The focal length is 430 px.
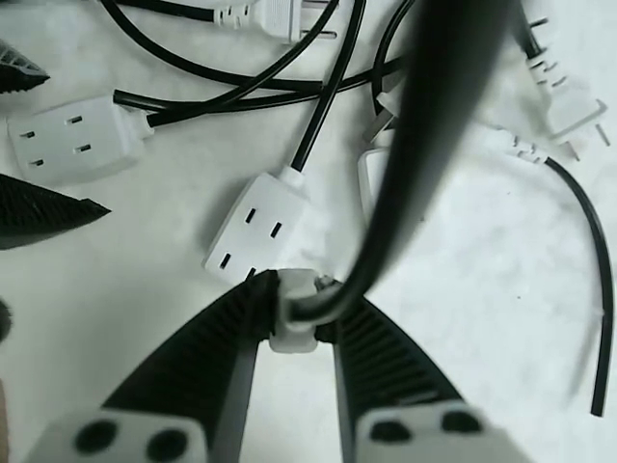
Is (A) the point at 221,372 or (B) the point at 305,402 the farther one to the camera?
(B) the point at 305,402

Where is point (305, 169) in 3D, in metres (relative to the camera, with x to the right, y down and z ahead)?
(-0.006, -0.028, 0.195)

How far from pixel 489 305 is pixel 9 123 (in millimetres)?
230

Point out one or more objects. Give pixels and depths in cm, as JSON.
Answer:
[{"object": "socket block", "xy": [253, 231], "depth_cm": 18.1}, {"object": "white two-prong plug", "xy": [291, 313], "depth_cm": 12.0}]

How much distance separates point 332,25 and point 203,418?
169 millimetres

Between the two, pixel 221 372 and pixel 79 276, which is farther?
pixel 79 276

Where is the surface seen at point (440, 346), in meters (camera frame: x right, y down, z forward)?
(0.055, 0.053, 0.199)

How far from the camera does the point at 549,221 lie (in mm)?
196

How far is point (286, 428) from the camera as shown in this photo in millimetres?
202

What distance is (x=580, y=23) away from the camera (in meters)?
0.19

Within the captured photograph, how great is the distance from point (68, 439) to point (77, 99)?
164 millimetres

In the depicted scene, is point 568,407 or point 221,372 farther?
point 568,407

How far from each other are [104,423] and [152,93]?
156 millimetres

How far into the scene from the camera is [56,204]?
0.520 ft

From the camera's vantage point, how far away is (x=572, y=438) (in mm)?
202

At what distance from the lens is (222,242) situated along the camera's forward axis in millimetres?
181

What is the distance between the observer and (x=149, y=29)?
192mm

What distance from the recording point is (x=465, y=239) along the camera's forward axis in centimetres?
19.6
